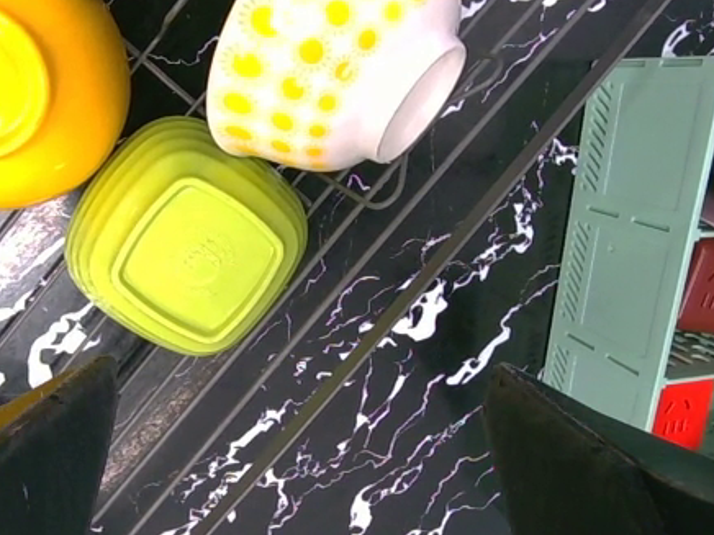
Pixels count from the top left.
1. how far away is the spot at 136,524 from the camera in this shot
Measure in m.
0.364 m, roughly.
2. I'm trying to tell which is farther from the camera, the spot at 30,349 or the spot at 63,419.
That would be the spot at 30,349.
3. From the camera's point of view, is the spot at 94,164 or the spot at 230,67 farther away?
The spot at 94,164, it's more distant.
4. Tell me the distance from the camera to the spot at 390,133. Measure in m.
It's 0.240 m away.
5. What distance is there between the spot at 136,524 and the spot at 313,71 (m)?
About 0.287 m apart.
